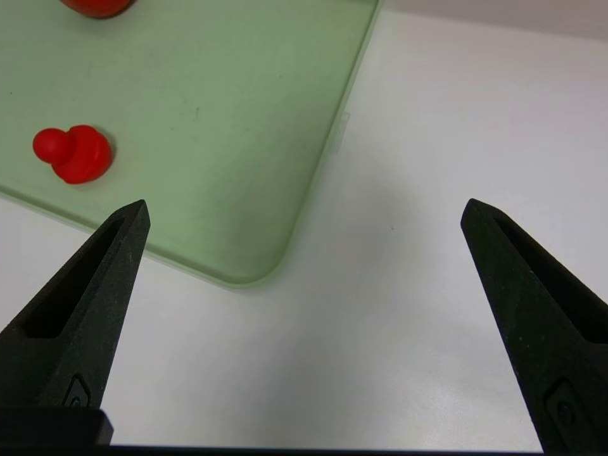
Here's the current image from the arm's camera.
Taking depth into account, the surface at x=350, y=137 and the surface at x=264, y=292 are 0.122 metres apart.
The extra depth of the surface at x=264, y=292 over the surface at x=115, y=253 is 0.178 metres.
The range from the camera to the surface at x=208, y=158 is 0.299 metres.
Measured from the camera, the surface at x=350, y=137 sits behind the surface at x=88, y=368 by 0.210 metres.
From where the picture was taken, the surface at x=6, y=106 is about 0.339 metres away.
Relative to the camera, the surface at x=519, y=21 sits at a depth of 0.288 metres.
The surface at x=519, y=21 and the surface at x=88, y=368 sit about 0.327 metres from each other.
